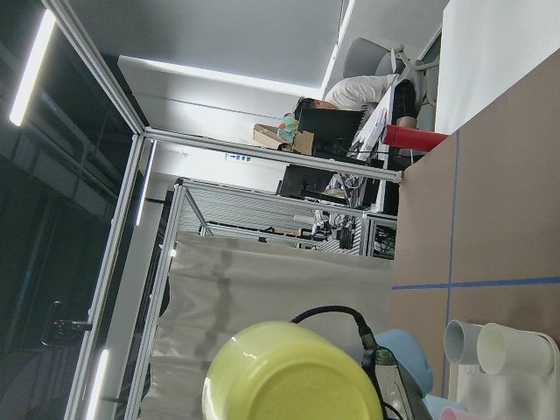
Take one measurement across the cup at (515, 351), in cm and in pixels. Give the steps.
Actual size: about 6.5 cm
Edges: (515, 329), (515, 374)
Apparent size = 374 - 329 = 45 px
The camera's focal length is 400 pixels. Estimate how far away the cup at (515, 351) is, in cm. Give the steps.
Depth = focal length * actual size / apparent size = 400 * 6.5 / 45 = 57.8 cm
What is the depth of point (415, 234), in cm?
121.5
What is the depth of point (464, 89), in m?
1.262
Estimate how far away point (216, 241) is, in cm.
191.1
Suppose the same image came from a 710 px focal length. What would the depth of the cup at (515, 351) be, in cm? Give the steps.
Depth = focal length * actual size / apparent size = 710 * 6.5 / 45 = 102.6 cm
